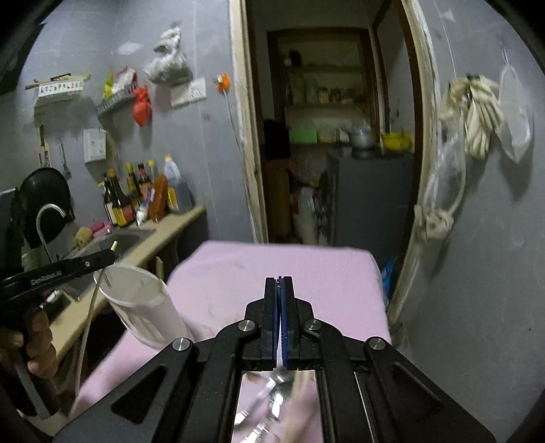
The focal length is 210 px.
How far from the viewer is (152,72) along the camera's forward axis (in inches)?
21.57

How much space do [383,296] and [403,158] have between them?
92.3 centimetres

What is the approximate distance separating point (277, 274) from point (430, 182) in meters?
0.562

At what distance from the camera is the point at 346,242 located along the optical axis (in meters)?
1.237

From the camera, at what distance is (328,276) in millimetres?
437

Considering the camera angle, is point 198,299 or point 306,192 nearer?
point 198,299

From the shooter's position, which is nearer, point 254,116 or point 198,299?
point 198,299

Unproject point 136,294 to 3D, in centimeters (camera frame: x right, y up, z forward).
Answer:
(-25.7, -12.0, 31.6)

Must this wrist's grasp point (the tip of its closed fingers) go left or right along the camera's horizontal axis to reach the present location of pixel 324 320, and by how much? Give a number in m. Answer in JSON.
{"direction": "right", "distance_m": 0.087}

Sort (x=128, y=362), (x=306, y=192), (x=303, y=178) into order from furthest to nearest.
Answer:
(x=303, y=178), (x=306, y=192), (x=128, y=362)

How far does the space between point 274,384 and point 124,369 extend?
26.7 centimetres

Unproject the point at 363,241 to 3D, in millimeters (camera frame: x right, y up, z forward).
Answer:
(552, -73, 1217)

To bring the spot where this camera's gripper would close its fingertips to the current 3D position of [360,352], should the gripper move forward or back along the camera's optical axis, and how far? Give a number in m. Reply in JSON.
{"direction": "back", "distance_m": 0.066}

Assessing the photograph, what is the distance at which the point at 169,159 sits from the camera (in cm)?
75.8

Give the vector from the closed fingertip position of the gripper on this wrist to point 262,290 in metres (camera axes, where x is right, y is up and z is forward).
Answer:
(-0.025, -0.086, 0.288)

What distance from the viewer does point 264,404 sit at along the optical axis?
8.06 inches

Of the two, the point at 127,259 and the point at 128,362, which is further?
the point at 127,259

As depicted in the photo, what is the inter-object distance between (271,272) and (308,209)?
1348 mm

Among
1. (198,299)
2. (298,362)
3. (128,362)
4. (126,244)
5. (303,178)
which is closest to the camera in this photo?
(298,362)

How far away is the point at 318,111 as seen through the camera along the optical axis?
175.0 cm

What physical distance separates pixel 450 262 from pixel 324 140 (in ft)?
4.988

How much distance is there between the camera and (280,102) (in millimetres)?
1690

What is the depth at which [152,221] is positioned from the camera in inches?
31.39

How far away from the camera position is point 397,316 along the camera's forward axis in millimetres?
971

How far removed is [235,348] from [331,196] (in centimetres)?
135.4

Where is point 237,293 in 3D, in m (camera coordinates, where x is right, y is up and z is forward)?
(-0.075, -0.130, 0.410)

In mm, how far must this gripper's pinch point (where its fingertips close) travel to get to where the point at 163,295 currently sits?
200
